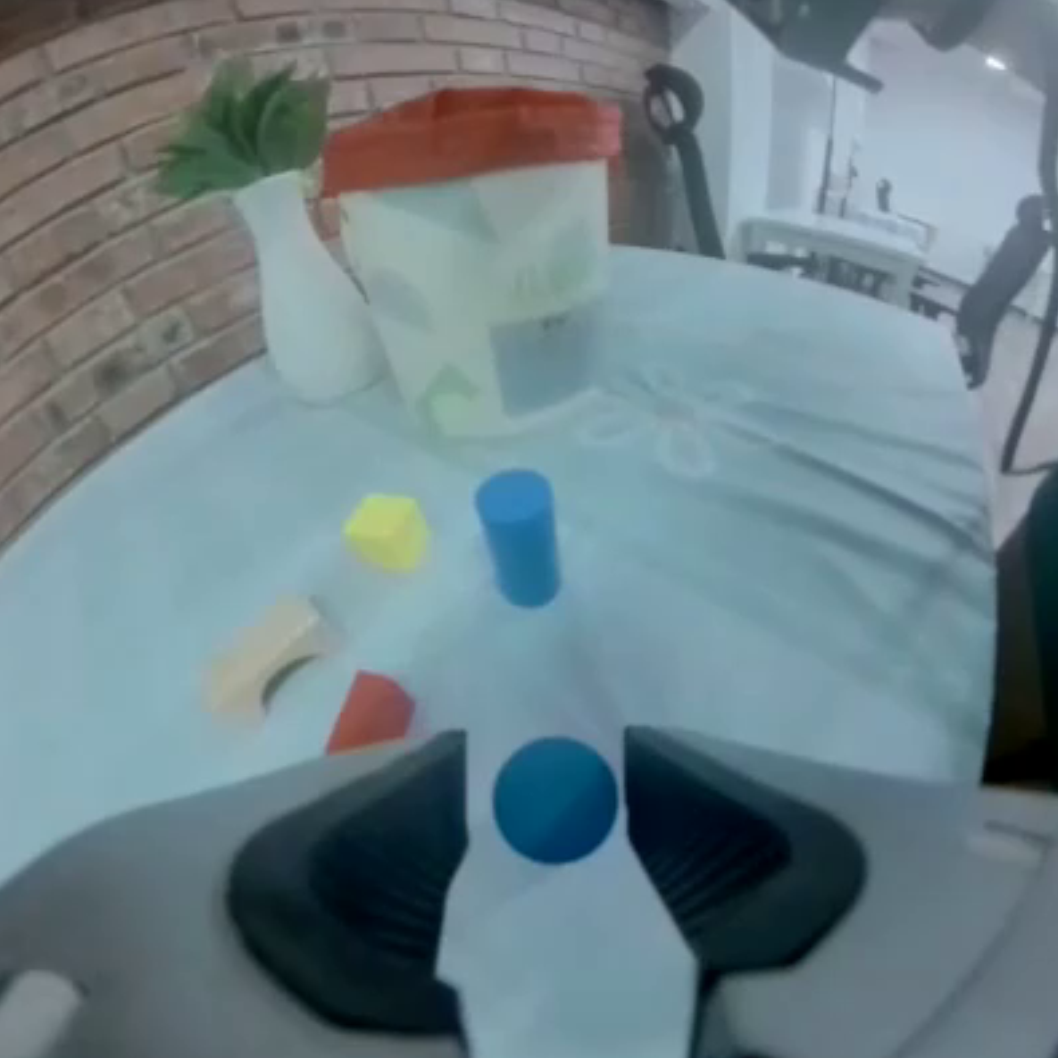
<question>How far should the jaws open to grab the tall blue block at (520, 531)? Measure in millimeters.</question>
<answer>28 mm</answer>
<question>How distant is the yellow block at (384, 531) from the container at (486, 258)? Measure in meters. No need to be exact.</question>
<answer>Around 0.16 m, point to point.</answer>
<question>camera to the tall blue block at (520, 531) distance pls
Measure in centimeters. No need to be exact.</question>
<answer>Roughly 16 cm from the viewpoint.</answer>
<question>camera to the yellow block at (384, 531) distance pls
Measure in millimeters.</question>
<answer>That's 200 mm.</answer>
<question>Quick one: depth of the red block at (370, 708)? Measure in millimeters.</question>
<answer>Around 140 mm.</answer>
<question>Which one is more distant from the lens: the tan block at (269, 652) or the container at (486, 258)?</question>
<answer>The container is the more distant one.</answer>
